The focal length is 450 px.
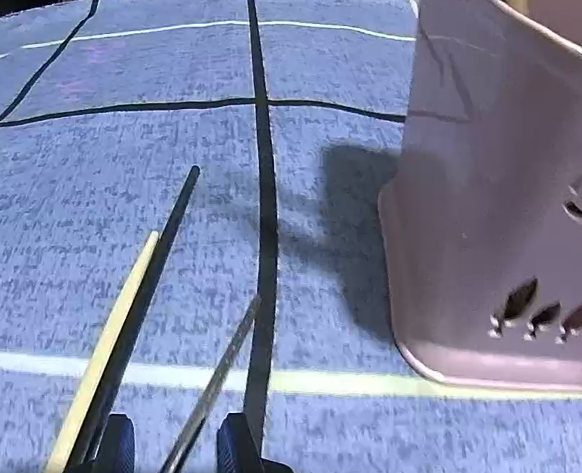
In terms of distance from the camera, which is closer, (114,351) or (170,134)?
(114,351)

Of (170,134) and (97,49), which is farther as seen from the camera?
(97,49)

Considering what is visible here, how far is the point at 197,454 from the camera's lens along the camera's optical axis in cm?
11.2

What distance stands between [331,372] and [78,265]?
0.102 meters

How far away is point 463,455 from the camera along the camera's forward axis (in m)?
0.117

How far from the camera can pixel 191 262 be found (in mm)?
161

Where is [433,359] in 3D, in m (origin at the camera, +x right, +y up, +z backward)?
(0.048, -0.037, -0.136)

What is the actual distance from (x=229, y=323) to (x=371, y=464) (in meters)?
0.064

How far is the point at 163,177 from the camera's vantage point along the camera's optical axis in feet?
0.639

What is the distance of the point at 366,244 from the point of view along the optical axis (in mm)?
174

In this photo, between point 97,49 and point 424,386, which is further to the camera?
point 97,49

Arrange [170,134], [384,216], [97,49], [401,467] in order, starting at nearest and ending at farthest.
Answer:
1. [401,467]
2. [384,216]
3. [170,134]
4. [97,49]

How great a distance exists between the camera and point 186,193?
18.8cm

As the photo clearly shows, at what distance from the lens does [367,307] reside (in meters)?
0.153

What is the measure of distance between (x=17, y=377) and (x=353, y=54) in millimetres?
291

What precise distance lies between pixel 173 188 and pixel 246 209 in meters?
0.035

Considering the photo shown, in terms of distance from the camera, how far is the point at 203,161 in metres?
0.203

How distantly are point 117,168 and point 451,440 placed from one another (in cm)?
18.0

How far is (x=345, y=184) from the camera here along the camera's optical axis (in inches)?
7.75

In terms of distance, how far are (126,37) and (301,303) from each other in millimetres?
294

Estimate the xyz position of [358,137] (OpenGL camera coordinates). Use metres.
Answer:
(0.036, 0.050, -0.222)

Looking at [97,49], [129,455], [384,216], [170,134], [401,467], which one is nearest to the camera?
[129,455]

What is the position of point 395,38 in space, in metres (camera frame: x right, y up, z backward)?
(0.096, 0.168, -0.348)
